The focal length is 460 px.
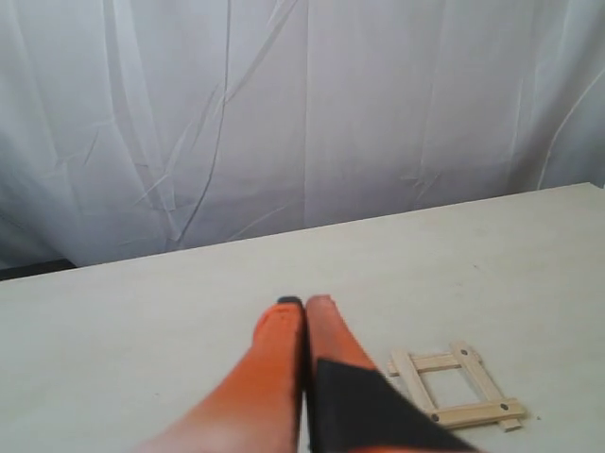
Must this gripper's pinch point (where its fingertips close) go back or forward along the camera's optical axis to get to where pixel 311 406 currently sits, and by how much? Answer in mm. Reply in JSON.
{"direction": "back", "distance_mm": 23}

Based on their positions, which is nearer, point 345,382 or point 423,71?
point 345,382

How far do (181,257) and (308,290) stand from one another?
206 mm

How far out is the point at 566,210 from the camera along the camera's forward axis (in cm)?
89.9

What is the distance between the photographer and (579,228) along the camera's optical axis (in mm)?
840

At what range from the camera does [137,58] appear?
68.9 cm

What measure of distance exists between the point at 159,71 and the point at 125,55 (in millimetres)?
51

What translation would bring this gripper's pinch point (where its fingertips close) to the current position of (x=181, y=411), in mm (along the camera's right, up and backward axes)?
(-123, -176, -355)

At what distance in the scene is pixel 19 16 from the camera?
61.7 centimetres

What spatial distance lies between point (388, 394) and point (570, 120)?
3.699 feet

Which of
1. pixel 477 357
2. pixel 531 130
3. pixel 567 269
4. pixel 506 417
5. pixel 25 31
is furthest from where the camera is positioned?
pixel 531 130

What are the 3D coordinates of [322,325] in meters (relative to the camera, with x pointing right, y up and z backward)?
(0.005, -0.025, -0.099)

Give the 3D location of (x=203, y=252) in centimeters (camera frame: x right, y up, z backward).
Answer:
(-15.2, -7.4, -72.6)

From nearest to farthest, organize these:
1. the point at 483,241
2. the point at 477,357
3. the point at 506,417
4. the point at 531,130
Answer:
the point at 506,417, the point at 477,357, the point at 483,241, the point at 531,130

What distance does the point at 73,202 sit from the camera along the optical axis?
78.6 centimetres

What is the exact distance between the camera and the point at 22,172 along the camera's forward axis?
2.430 feet

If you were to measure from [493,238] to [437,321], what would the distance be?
26.3cm

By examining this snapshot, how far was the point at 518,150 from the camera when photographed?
1.03 meters

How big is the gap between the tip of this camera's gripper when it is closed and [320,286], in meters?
0.55

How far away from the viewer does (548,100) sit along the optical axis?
0.97 metres

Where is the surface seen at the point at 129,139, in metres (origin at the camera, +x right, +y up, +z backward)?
(-0.277, 0.107, -0.756)

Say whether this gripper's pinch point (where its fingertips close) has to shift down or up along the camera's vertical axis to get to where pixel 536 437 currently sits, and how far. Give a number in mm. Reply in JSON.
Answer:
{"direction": "down", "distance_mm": 196}

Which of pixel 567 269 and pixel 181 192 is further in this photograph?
pixel 181 192

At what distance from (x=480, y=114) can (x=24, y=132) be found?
32.08 inches

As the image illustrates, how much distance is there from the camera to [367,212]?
0.99 meters

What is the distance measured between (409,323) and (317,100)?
1.356ft

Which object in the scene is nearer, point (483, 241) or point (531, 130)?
point (483, 241)
